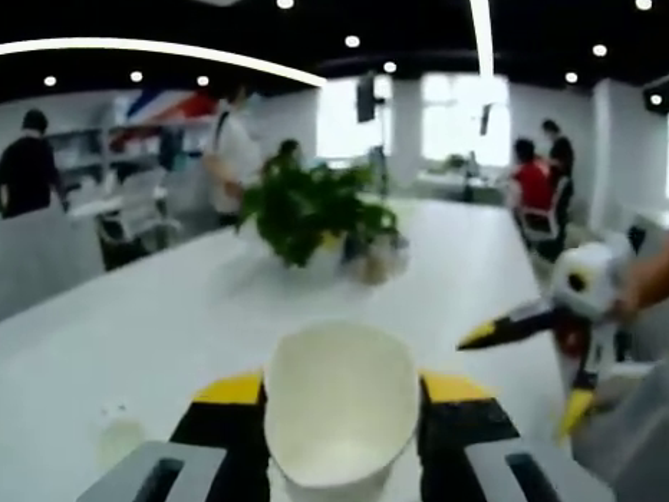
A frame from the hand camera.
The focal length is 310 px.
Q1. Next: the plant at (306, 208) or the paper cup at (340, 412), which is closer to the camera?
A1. The paper cup.

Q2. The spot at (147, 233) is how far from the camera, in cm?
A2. 243.6 cm.

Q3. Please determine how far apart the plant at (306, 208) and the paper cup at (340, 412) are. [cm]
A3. 54.6 cm.

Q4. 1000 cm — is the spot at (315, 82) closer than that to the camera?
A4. Yes.

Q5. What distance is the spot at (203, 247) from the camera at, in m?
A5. 1.033 m.

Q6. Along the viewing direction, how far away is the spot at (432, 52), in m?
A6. 3.797 m.

